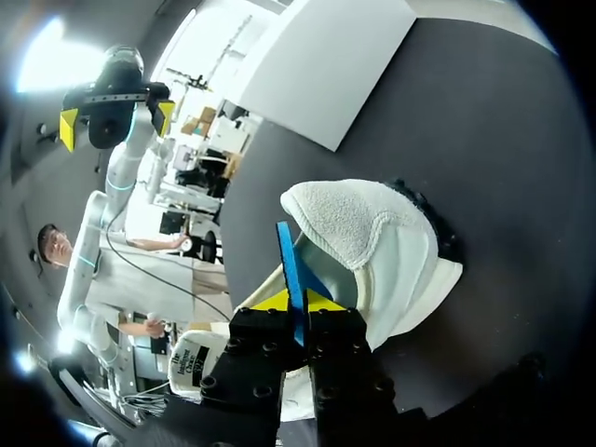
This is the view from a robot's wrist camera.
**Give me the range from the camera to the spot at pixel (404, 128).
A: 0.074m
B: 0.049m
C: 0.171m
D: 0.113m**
C

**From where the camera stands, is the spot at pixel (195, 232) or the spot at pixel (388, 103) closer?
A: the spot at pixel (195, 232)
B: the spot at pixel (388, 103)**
B

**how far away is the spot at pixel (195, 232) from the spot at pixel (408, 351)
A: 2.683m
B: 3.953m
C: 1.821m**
A

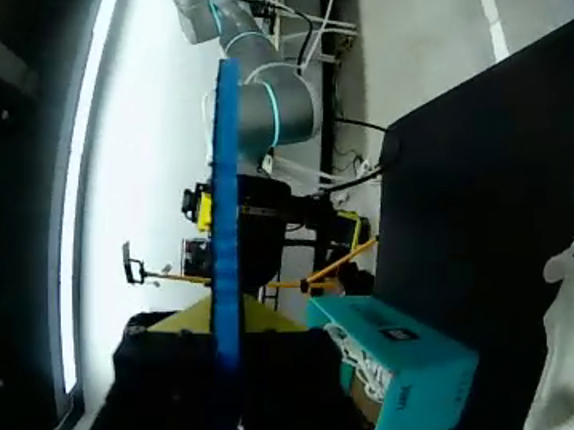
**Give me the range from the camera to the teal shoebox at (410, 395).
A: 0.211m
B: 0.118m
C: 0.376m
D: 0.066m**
C

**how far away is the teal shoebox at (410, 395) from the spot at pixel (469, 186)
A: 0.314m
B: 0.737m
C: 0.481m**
A

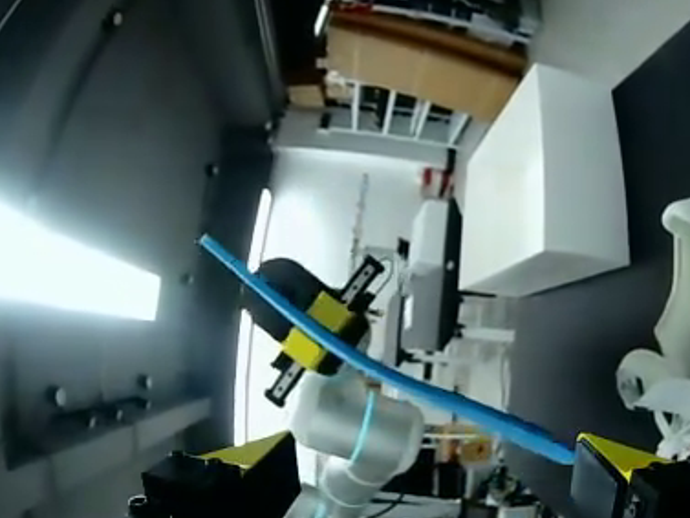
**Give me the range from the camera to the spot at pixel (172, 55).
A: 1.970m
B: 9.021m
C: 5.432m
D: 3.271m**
D

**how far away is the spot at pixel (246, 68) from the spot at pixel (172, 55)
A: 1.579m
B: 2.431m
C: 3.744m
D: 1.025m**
D

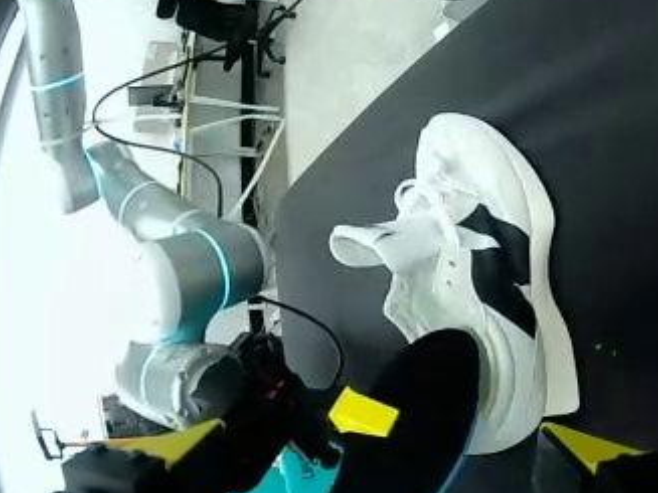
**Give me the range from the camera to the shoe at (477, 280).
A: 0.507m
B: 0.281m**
B

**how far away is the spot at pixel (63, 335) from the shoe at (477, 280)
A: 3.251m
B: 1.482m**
A

